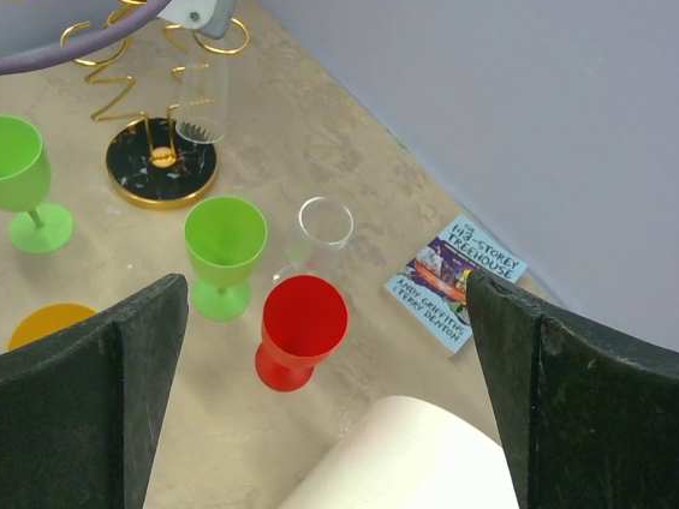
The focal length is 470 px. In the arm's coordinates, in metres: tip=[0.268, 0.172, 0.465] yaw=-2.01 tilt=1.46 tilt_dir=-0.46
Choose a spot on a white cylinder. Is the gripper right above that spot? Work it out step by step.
White cylinder: at (411, 455)
Where the gripper would land: (234, 451)
Error right in the image: about 0.118 m
Error up in the image: about -0.025 m
Image right, in the arm's axes = (cos(yaw), sin(yaw)) = (cos(-2.01), sin(-2.01)) = (-0.425, -0.905)
Image up, in the arm's axes = (-sin(yaw), cos(yaw)) = (0.905, -0.425)
Move = error right * image right + error up * image up = 0.118 * (-0.425, -0.905) + (-0.025) * (0.905, -0.425) = (-0.073, -0.096) m
New position = tip + move = (0.268, 0.172) + (-0.073, -0.096) = (0.195, 0.076) m
Length of the move = sqrt((-0.073)^2 + (-0.096)^2) = 0.121 m
Lined up (within 0.02 m)? 0.121 >= 0.02, so no
